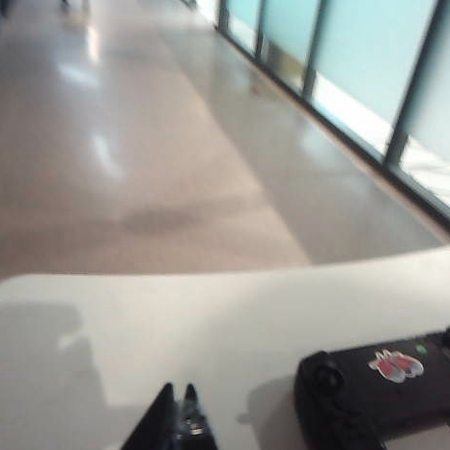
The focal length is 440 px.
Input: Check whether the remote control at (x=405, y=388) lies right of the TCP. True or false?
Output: True
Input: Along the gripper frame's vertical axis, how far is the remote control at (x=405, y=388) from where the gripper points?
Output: The up/down offset of the remote control at (x=405, y=388) from the tool axis, in gripper coordinates, is 9.6 inches down.
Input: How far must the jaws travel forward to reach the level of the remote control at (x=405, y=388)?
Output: The along-axis distance from the fingertips to the remote control at (x=405, y=388) works out to 8.5 inches.
